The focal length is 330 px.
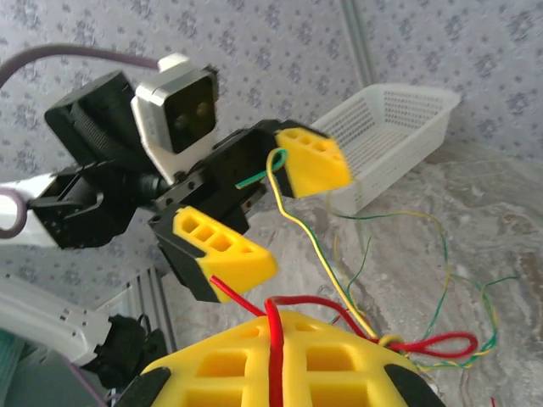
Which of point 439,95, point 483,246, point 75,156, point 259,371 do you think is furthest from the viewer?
point 439,95

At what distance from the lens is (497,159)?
0.623 m

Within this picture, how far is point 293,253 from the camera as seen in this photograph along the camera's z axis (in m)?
0.665

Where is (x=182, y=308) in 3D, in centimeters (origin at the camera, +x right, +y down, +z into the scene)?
(-18.5, 21.5, 68.1)

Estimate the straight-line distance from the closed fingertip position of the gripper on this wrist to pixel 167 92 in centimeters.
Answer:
14.3

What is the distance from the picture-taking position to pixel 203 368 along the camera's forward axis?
6.7 cm

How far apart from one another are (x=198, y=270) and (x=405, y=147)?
539 mm

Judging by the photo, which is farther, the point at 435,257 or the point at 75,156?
the point at 435,257

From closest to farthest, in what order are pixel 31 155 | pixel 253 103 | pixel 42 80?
pixel 42 80
pixel 31 155
pixel 253 103

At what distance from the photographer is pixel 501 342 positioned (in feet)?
1.326

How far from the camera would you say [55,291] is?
756 millimetres

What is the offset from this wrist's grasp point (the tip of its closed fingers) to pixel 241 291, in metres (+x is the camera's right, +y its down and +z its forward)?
(-0.018, 0.012, 0.086)

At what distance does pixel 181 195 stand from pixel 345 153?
2.196 feet

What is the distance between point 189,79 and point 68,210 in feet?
0.594

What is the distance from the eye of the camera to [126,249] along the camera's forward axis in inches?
31.02

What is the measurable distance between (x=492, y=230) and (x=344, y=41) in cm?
54.9

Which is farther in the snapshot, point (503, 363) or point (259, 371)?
point (503, 363)

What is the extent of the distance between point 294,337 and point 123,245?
79.2cm

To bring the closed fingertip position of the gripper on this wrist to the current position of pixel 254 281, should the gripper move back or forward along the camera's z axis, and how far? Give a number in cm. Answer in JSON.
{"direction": "forward", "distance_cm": 8.4}

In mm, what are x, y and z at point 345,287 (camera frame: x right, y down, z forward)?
(123, 141, 555)

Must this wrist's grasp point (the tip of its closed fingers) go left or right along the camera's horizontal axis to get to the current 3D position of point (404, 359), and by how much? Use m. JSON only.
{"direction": "right", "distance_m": 0.025}

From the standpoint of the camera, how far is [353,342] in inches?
2.84

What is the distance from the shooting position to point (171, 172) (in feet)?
0.754

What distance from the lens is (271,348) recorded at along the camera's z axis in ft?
0.230

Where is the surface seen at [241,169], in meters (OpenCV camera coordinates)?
(-0.024, -0.026, 0.252)

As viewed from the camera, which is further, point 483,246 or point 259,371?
point 483,246

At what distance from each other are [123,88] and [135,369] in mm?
441
